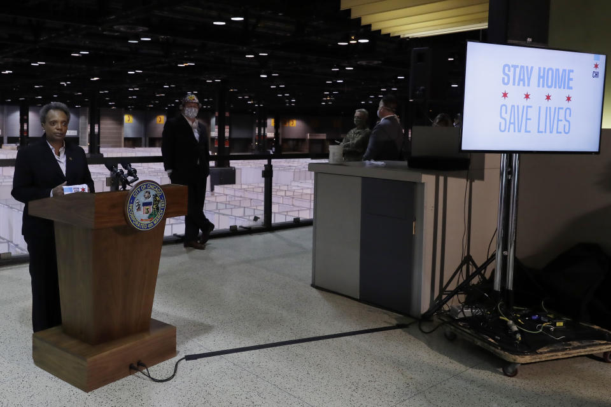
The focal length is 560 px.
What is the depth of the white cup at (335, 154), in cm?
425.4
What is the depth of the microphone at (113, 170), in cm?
268.4
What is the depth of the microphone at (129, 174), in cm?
270.7
